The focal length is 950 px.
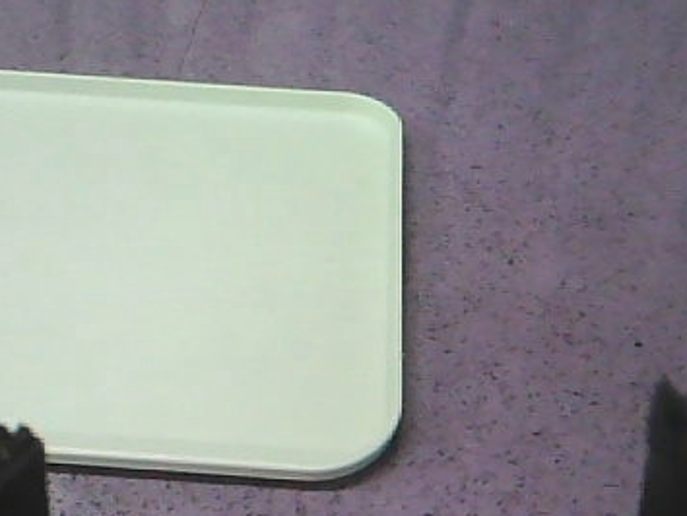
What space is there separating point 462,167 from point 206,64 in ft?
0.592

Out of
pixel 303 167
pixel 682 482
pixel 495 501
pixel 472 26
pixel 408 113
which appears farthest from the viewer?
pixel 472 26

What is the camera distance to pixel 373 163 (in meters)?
0.507

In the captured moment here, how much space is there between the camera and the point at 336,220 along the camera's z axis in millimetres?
467

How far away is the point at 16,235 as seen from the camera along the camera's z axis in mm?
446

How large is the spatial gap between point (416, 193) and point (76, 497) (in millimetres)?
232

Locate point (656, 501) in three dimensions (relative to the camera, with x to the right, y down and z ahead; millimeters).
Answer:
(36, 28, 113)

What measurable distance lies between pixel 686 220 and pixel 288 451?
0.246 meters

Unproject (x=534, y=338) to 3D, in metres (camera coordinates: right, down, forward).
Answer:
(0.082, 0.034, 0.415)

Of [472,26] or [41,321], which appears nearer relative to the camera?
[41,321]

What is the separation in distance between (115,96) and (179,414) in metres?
0.241

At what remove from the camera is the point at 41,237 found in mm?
445

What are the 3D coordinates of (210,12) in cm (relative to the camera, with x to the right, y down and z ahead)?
(-9.0, -16.7, 64.2)

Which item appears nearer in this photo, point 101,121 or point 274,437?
point 274,437

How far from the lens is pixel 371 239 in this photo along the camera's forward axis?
45.6 centimetres

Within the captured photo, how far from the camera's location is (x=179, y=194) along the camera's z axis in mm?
478

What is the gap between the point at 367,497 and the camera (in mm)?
348

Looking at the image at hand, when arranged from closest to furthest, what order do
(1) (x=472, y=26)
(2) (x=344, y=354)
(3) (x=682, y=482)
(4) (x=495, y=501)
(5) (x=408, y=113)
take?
(3) (x=682, y=482)
(4) (x=495, y=501)
(2) (x=344, y=354)
(5) (x=408, y=113)
(1) (x=472, y=26)

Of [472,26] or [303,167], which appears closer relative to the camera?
[303,167]

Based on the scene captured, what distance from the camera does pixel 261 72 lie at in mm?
582

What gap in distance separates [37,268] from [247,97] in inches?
6.72

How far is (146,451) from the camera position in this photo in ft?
1.159

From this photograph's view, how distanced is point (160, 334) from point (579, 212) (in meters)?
0.221
